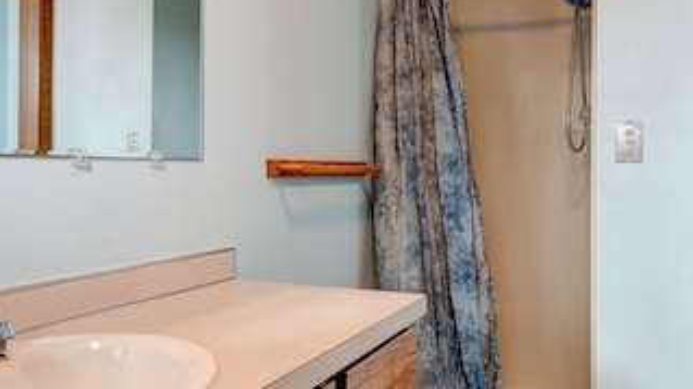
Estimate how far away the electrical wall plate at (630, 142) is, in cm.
186.0
